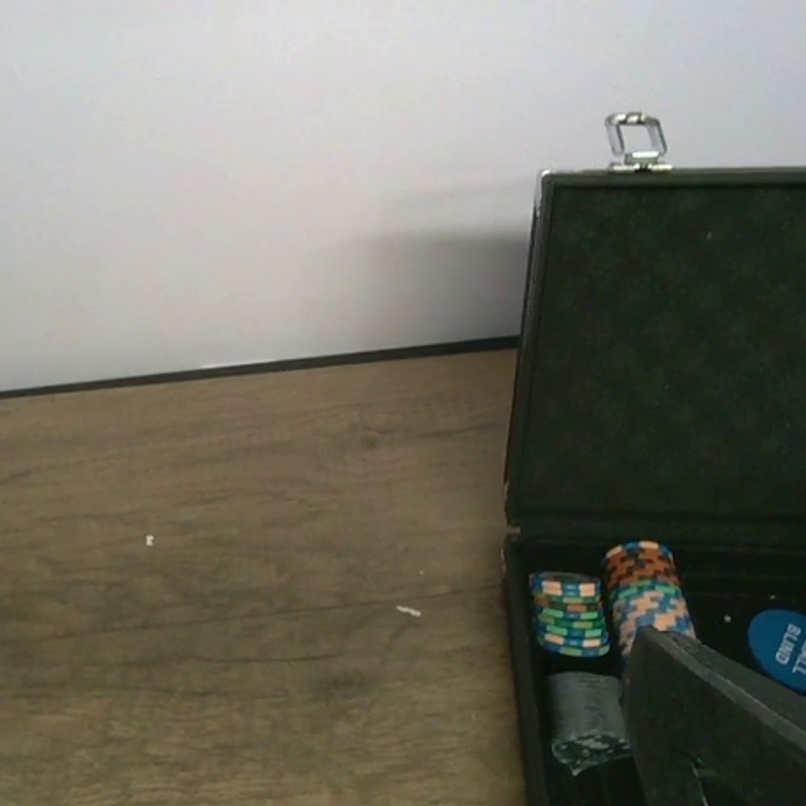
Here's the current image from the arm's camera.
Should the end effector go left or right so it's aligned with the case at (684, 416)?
Right.
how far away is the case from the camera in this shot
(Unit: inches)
The case sits about 15.1in away.
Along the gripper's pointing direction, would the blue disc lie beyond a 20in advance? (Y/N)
N
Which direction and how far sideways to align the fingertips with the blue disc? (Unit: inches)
10.9in to the right, roughly.
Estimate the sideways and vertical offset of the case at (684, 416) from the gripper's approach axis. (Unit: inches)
You'd move 8.4in to the right and 3.3in down.
